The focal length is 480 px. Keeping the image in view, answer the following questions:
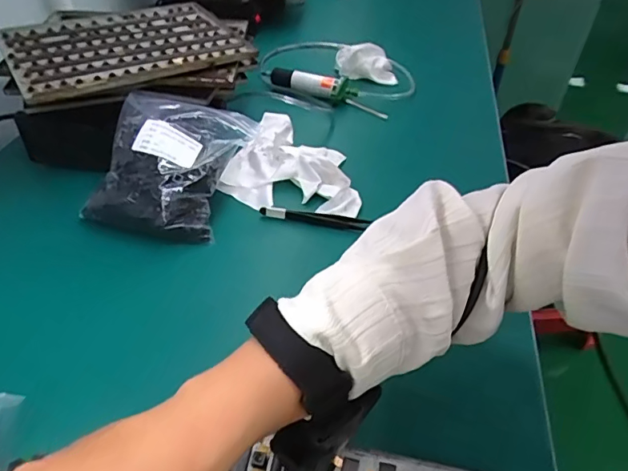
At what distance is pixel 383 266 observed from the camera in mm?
262

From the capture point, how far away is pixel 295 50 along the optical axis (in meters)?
0.82

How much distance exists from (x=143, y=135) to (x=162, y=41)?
0.557 feet

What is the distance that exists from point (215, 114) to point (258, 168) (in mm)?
74

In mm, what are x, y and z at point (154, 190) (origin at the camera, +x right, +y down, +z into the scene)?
(-149, -42, 450)

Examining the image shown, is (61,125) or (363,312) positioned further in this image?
(61,125)

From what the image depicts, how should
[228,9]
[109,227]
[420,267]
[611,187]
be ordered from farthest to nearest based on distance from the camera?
[228,9] > [109,227] > [420,267] > [611,187]

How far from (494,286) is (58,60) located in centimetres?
50.0

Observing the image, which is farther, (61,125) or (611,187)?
(61,125)

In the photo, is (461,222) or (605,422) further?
(605,422)

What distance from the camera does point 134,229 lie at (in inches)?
18.27

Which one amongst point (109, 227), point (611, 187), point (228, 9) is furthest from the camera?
point (228, 9)

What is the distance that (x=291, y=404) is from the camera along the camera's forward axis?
236mm

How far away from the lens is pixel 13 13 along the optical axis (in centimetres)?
70.0

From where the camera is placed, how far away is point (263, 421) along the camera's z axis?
0.762ft

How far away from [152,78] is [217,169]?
0.13 m

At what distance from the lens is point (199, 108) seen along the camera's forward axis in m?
0.51

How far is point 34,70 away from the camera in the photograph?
50.3cm

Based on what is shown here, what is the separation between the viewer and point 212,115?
51.3 centimetres

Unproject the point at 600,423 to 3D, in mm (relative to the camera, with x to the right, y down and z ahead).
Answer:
(289, 190, 490)

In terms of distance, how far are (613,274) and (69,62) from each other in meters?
0.54

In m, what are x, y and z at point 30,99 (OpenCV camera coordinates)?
(-0.272, -0.131, 0.466)

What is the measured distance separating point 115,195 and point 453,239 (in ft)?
1.07
